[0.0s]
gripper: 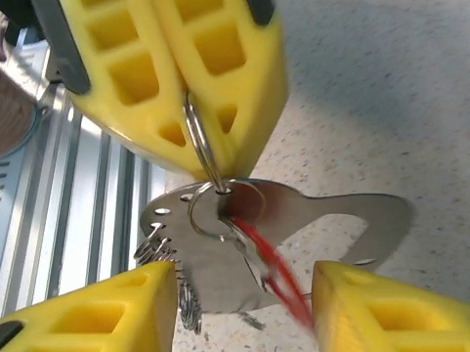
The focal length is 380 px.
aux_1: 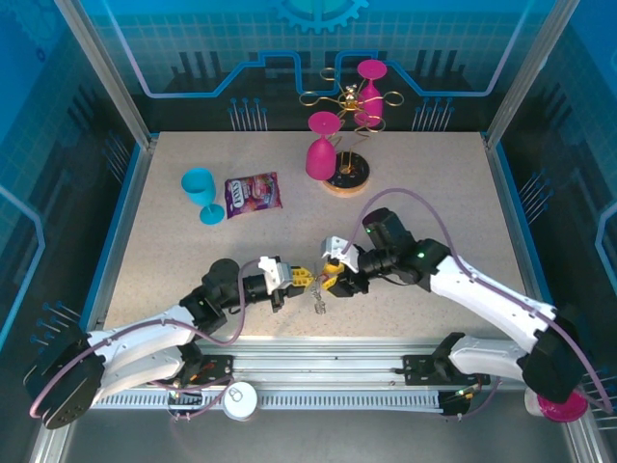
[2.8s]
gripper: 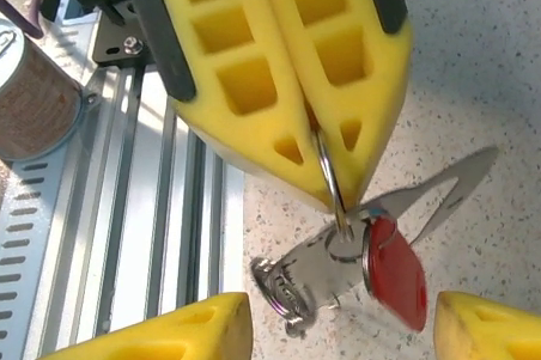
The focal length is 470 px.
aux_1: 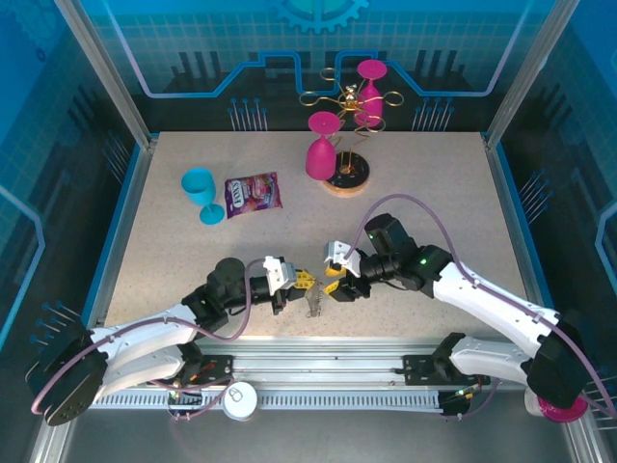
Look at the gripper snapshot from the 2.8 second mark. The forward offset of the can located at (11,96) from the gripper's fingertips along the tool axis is 0.193 m.
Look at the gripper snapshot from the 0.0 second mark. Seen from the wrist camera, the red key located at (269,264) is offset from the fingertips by 0.006 m to the right.
